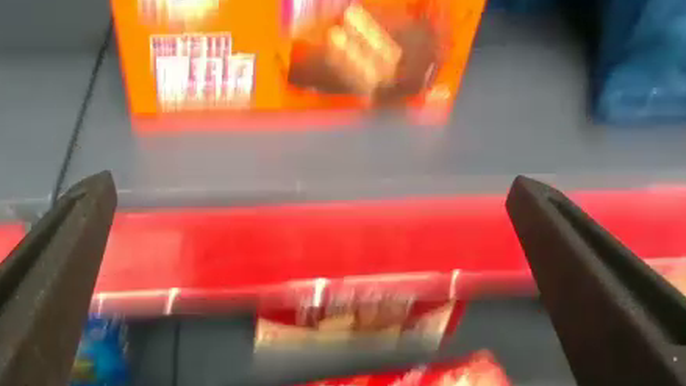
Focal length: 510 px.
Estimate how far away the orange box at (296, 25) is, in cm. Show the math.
Physical size ≈ 18.4 cm
Edge pixels: (116, 25), (477, 25)
Size in pixels = 477 - 116 = 361 px
Distance = focal length × physical size / size in pixels = 510 × 18.4 / 361 = 26.0 cm
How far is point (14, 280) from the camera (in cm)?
8.6
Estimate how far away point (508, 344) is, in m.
0.654
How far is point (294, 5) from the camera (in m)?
0.242
